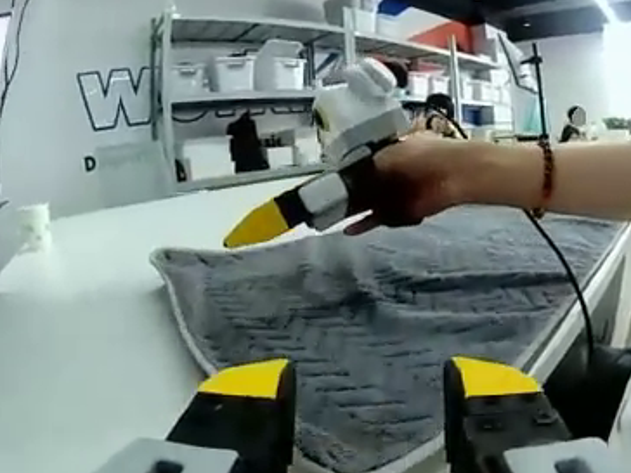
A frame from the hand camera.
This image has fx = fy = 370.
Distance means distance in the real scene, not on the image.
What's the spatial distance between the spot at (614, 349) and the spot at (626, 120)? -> My estimate is 3.78 m.
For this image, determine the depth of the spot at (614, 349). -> I'd estimate 0.39 m.
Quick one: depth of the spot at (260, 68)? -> Its depth is about 2.46 m.
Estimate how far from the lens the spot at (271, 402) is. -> It's roughly 0.09 m from the lens.
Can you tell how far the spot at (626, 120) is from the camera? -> The depth is 2.61 m.
